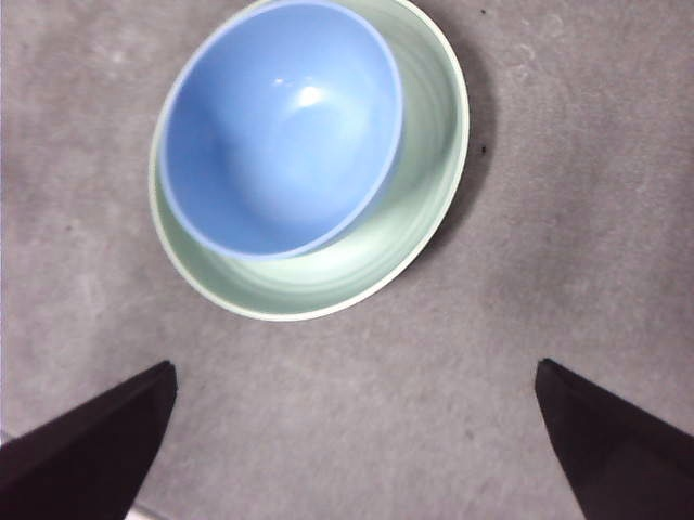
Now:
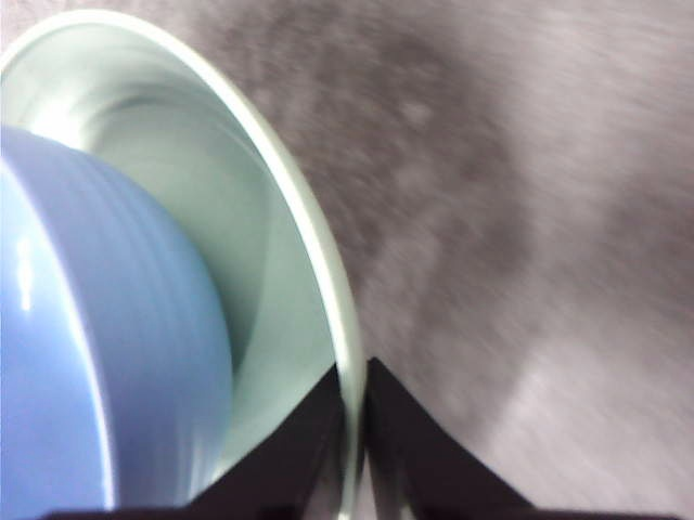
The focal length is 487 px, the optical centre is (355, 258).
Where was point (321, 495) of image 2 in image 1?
on the gripper
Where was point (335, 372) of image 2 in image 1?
on the gripper
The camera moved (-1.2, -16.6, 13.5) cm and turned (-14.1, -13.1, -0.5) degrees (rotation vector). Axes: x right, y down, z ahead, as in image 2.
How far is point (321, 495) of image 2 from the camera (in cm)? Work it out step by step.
In image 1: it moves with the camera, so can't triangulate
Depth ≈ 8.2 cm
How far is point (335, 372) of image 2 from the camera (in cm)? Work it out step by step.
In image 1: it moves with the camera, so can't triangulate
Depth ≈ 11.4 cm
